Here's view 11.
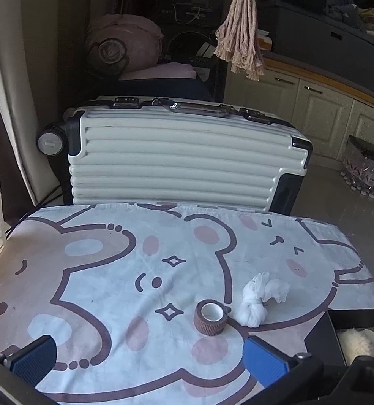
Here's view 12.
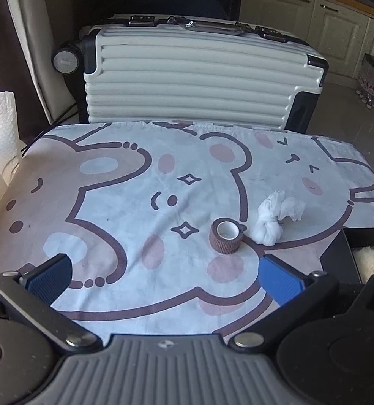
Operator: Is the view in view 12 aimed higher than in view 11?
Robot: No.
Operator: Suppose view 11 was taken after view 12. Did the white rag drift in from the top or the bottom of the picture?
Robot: The top.
